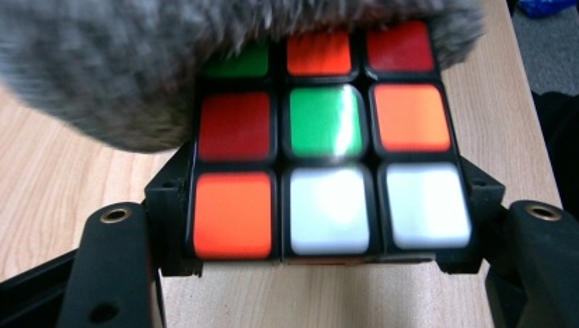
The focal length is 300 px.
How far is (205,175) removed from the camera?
7.1cm

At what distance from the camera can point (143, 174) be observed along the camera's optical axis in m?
0.183

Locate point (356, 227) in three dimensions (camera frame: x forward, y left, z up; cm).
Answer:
(6.5, -1.4, -1.4)

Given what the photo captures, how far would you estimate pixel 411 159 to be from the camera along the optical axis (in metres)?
0.069

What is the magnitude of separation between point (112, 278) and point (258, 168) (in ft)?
0.116

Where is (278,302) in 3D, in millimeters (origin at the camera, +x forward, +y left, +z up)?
(141, 5, -64)

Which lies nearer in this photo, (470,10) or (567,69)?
(470,10)

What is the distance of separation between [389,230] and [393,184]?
0.033ft

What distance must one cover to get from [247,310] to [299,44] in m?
0.119

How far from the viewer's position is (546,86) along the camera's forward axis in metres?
0.988

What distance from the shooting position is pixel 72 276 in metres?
0.053

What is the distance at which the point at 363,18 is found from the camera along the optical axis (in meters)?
0.075

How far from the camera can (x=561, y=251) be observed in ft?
0.173

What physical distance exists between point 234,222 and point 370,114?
4.1cm

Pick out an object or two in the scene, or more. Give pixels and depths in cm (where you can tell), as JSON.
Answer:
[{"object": "grey fuzzy cloth", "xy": [98, 58]}, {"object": "cube", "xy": [323, 142], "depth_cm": 7.2}]

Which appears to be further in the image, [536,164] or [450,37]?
[536,164]

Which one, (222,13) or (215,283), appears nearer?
(222,13)

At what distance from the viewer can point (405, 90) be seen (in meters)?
0.074
